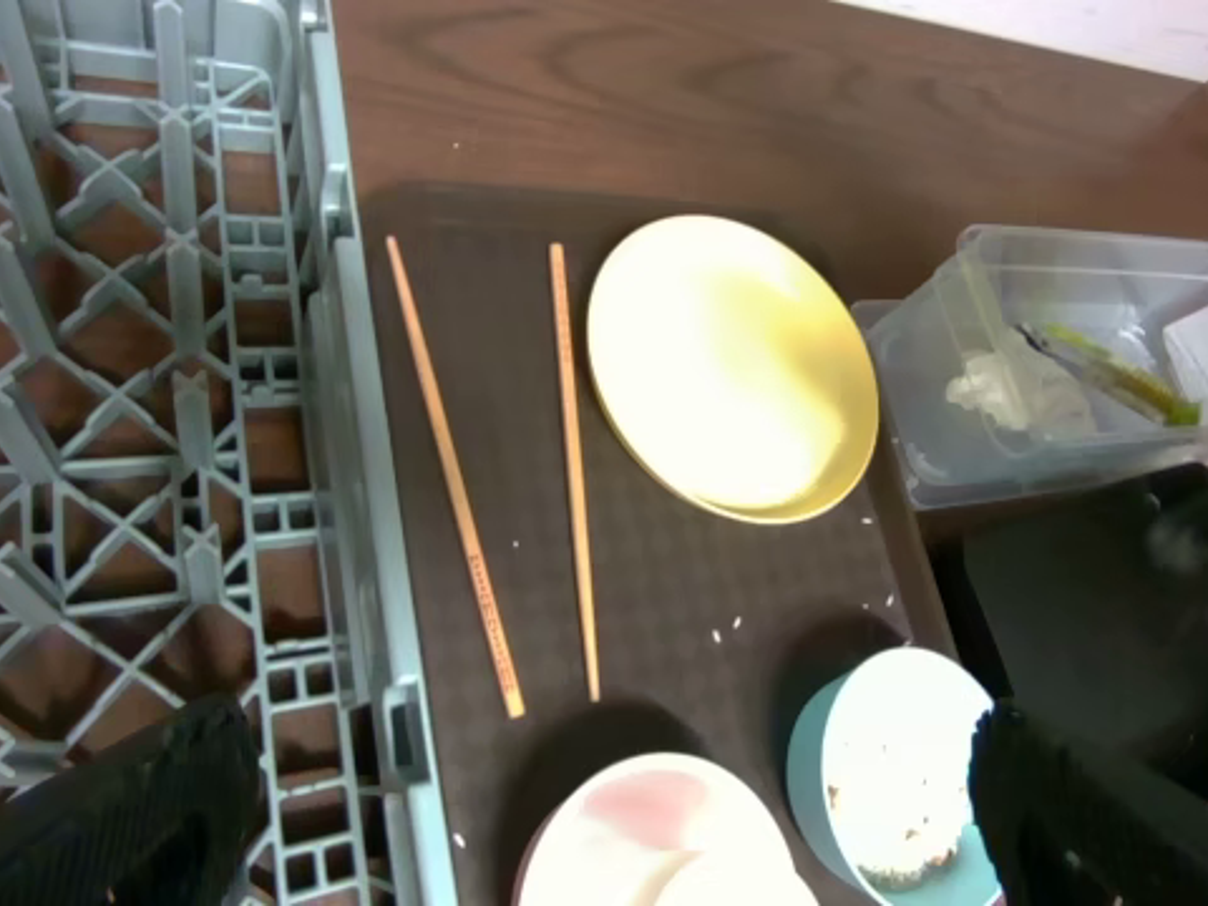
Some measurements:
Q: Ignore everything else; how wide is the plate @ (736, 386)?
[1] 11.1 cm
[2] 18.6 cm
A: [2] 18.6 cm
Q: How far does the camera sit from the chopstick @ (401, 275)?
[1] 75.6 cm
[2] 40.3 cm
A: [2] 40.3 cm
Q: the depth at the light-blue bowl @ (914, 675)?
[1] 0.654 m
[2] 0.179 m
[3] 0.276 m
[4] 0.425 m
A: [4] 0.425 m
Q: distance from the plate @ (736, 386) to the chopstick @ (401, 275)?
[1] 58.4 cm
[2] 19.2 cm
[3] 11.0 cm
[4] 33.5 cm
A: [2] 19.2 cm
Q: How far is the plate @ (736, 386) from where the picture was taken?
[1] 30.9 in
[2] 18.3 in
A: [2] 18.3 in
